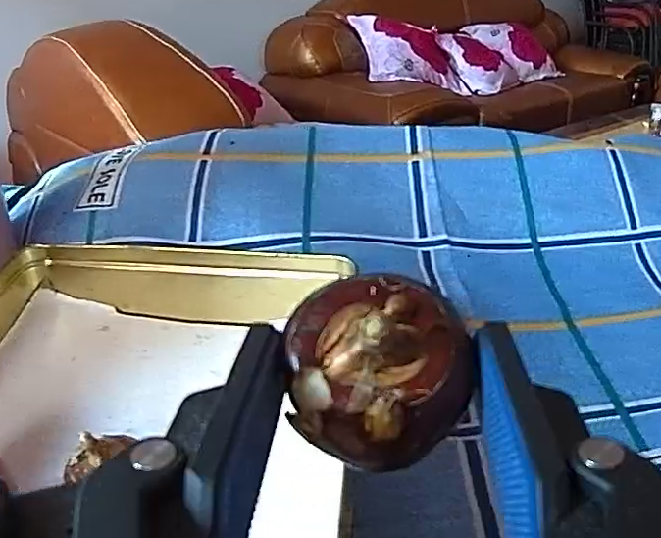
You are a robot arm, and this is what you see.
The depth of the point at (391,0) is 107.2 inches.
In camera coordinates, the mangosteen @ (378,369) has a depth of 4.2 inches.
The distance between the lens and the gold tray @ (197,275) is 12.7 inches.
